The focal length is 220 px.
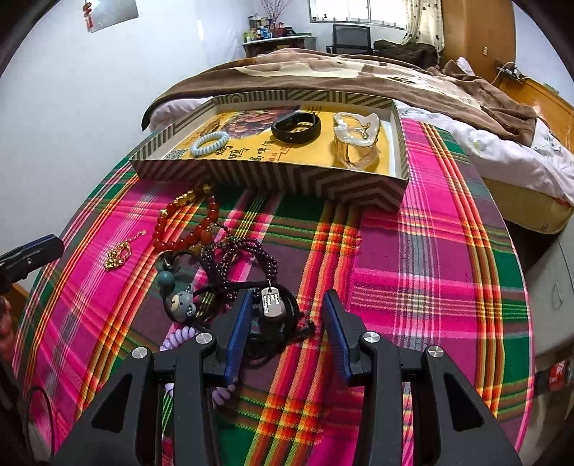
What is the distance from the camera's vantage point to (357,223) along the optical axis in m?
0.16

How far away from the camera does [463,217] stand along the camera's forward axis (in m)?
0.15

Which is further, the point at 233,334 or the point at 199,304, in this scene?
the point at 199,304

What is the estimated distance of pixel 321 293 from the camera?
0.13 m

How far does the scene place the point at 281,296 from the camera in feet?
0.40

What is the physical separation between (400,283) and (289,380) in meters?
0.09

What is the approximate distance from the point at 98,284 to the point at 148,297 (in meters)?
0.08

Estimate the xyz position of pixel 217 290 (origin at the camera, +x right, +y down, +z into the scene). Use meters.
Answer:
(-0.043, 0.032, 0.134)

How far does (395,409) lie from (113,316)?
0.638 feet

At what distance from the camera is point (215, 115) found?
0.36 m

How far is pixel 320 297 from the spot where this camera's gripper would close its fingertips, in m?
0.02

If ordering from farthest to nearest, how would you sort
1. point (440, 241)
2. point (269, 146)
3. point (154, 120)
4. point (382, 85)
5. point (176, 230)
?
point (154, 120), point (382, 85), point (269, 146), point (176, 230), point (440, 241)

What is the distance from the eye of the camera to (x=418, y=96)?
54.8cm

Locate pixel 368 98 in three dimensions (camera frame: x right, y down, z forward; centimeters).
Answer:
(12.9, -22.1, 27.2)

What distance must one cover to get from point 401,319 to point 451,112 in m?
0.75

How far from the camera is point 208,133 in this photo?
0.30 meters

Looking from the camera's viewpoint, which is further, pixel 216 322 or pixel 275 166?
pixel 275 166

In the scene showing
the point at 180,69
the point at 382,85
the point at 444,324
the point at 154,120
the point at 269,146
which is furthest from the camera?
the point at 180,69

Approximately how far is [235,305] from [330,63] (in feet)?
3.80

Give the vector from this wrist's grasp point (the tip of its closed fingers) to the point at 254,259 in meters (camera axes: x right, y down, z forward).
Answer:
(-0.023, -0.023, 0.025)

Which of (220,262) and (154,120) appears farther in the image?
(154,120)

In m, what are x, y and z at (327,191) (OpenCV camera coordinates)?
(0.034, -0.039, 0.172)

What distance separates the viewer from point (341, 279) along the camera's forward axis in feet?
0.45

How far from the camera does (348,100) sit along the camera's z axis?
0.29 metres

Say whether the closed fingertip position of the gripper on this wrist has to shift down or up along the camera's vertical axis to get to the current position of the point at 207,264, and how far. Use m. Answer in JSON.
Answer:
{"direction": "up", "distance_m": 0.020}

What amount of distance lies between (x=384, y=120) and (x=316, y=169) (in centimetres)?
21.9

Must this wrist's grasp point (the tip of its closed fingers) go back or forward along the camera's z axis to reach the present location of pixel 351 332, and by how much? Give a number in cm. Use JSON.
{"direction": "back", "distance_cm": 4.9}
